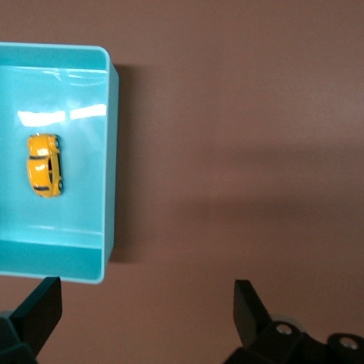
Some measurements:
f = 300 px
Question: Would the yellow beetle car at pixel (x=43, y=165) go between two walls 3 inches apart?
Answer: yep

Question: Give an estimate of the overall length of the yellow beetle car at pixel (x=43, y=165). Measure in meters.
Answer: 0.101 meters

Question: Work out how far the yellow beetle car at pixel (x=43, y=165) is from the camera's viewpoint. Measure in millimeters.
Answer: 459 millimeters

